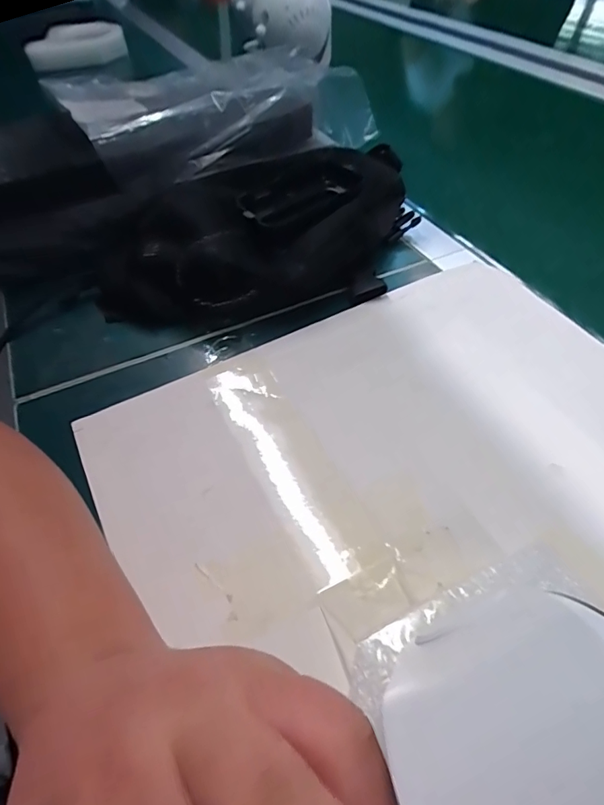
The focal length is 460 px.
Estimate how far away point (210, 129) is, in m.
0.423
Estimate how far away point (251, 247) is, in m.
0.364
